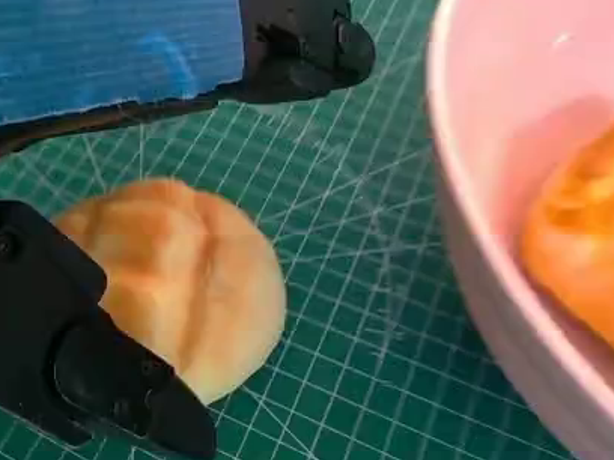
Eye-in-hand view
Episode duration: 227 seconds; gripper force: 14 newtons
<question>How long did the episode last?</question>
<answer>227 seconds</answer>
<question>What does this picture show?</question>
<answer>A black gripper is positioned around a round, bun-like item on a green mat, with a pink bowl holding an orange item at the right.</answer>
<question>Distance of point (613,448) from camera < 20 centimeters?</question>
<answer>Yes.</answer>
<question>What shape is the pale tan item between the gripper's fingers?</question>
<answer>Round, like a bun</answer>
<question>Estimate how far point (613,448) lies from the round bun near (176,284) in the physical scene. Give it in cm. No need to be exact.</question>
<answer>10 centimeters.</answer>
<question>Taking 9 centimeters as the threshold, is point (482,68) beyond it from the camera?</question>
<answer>Yes.</answer>
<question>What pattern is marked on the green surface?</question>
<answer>It has a grid of thin white lines with some diagonal lines crossing it.</answer>
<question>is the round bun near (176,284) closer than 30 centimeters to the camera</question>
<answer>Yes.</answer>
